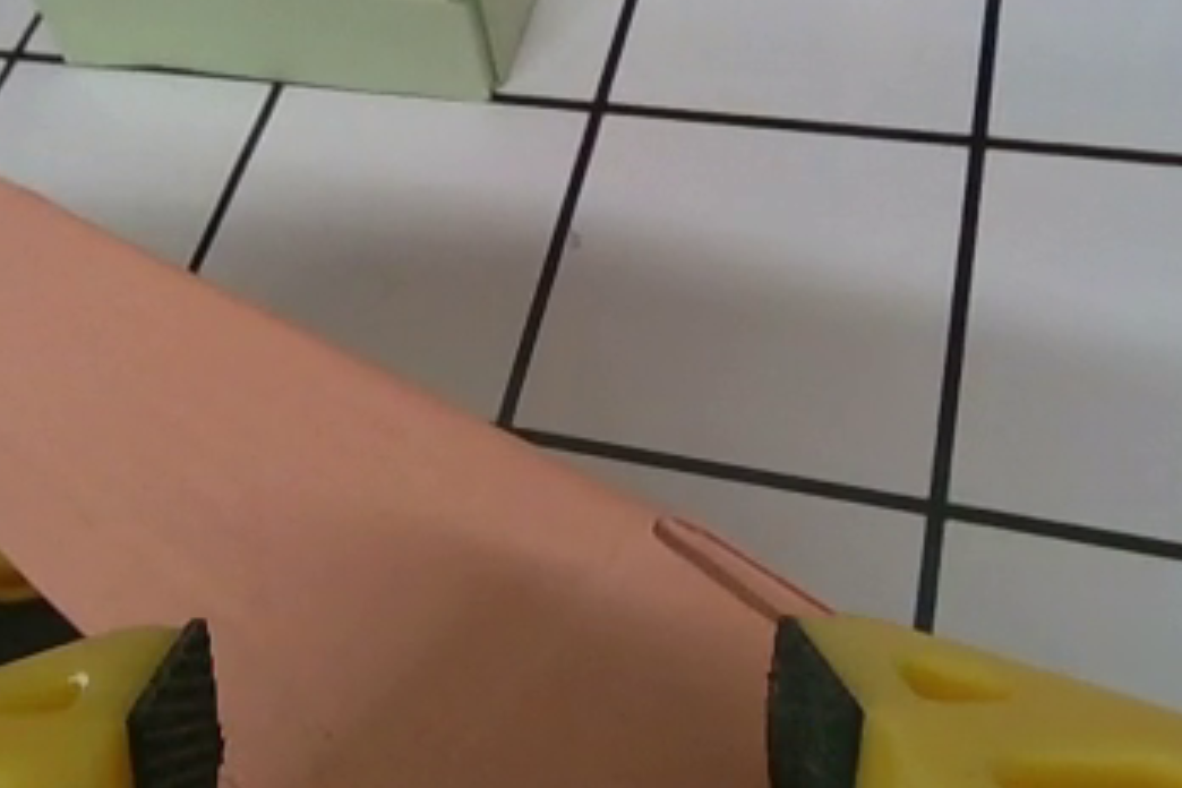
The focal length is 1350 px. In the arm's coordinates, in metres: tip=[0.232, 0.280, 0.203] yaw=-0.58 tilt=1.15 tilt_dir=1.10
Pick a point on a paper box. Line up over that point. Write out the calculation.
Paper box: at (497, 667)
Spot straight below the gripper: (548, 770)
Error right in the image ≈ -0.005 m
Error up in the image ≈ 0.010 m
Image right, in the arm's axes = (cos(yaw), sin(yaw)) = (cos(-0.58), sin(-0.58)) = (0.836, -0.548)
Image up, in the arm's axes = (-sin(yaw), cos(yaw)) = (0.548, 0.836)
Move = error right * image right + error up * image up = -0.005 * (0.836, -0.548) + 0.010 * (0.548, 0.836) = (0.001, 0.011) m
Goal = tip + move = (0.232, 0.280) + (0.001, 0.011) = (0.233, 0.291) m
Length of the move = sqrt(0.001^2 + 0.011^2) = 0.011 m
Lined up already (within 0.02 m)? 0.011 < 0.02, so yes
